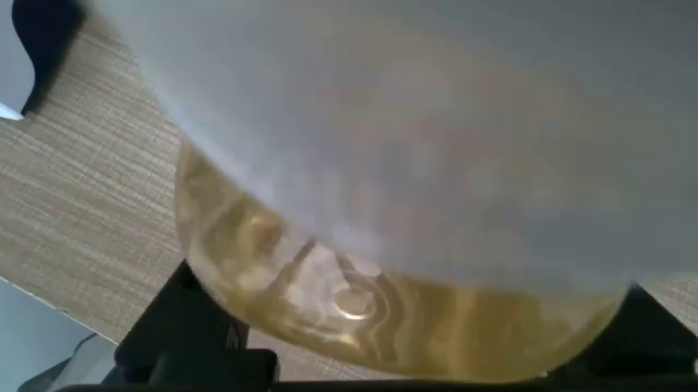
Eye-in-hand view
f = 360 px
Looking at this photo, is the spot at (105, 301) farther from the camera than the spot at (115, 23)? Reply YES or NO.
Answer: NO
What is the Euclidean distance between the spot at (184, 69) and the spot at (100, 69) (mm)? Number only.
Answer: 57
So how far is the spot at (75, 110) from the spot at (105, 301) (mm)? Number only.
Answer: 108
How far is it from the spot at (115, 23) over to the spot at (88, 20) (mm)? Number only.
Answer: 17
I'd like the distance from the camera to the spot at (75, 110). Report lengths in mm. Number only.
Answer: 199
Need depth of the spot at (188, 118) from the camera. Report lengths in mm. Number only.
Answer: 189
